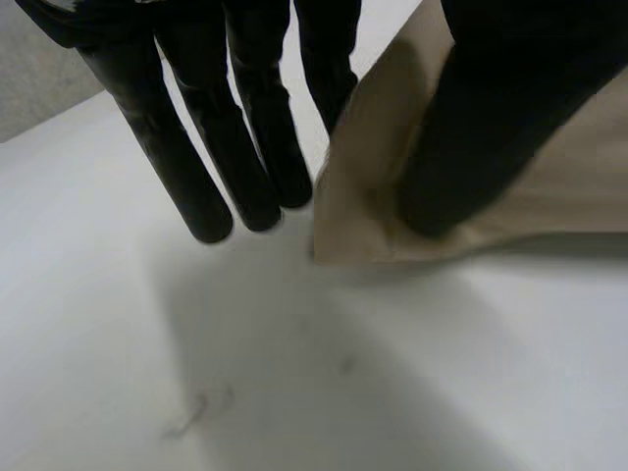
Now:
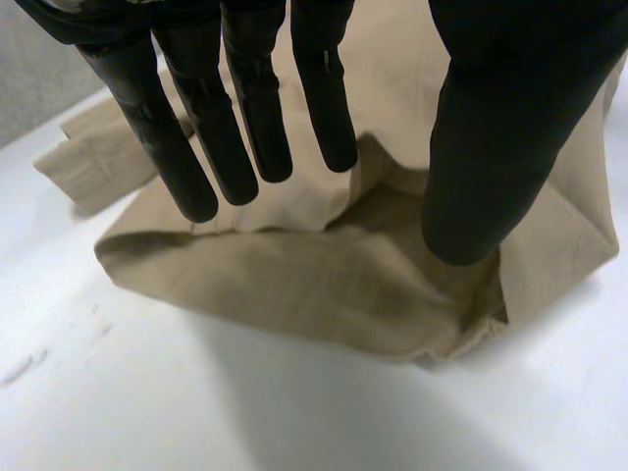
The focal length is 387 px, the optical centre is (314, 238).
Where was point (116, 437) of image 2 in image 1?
out of view
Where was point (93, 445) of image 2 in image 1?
out of view
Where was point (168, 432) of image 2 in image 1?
out of view
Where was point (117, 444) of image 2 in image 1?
out of view
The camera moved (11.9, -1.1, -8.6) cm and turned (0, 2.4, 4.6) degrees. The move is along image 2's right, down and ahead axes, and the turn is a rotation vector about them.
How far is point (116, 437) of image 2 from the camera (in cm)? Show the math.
Match in image 1: out of view, so can't triangulate
Estimated depth ≈ 15.6 cm
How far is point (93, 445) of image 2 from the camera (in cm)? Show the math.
Match in image 1: out of view, so can't triangulate
Estimated depth ≈ 15.7 cm
